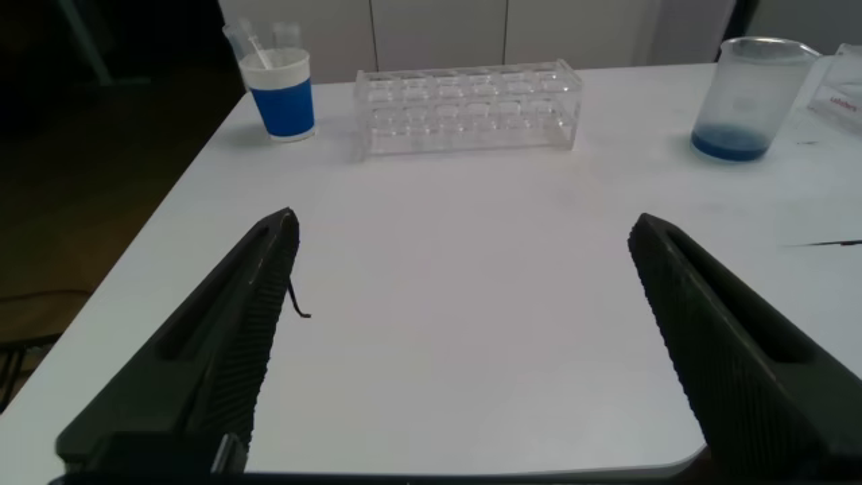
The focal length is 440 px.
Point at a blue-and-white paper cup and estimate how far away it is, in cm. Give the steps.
Pixel: (279, 85)
Endpoints: (273, 48), (280, 141)
Size in pixels = √((280 - 273)² + (141 - 48)²) = 93 px
Real size ≈ 10.5 cm
Depth = focal length · real size / size in pixels = 440 · 10.5 / 93 = 49.7 cm
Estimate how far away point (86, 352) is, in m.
0.30
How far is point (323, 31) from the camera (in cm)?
124.7
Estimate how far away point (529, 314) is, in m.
0.31
